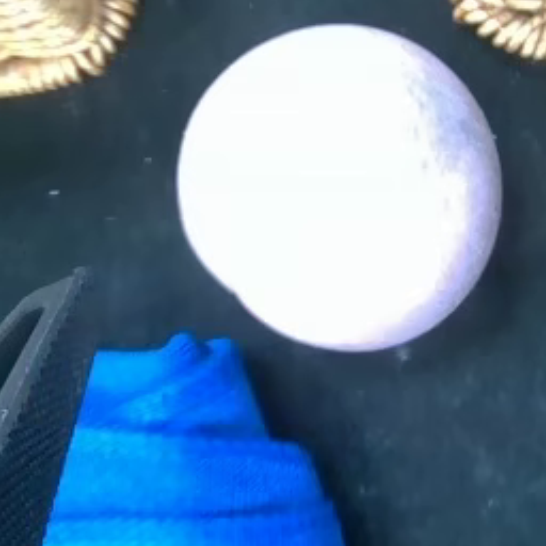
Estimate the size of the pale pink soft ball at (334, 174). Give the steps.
Actual size ≈ 6.6 cm
Opposite edges: (228, 68), (460, 300)
Apparent size = √((460 - 228)² + (300 - 68)²) = 328 px
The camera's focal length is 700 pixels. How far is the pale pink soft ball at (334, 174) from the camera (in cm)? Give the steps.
Distance = focal length × actual size / apparent size = 700 × 6.6 / 328 = 14.1 cm
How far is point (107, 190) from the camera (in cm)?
18.2
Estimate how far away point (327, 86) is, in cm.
13.0
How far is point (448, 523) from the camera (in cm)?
17.9
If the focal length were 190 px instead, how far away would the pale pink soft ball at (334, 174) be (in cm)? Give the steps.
Distance = focal length × actual size / apparent size = 190 × 6.6 / 328 = 3.8 cm
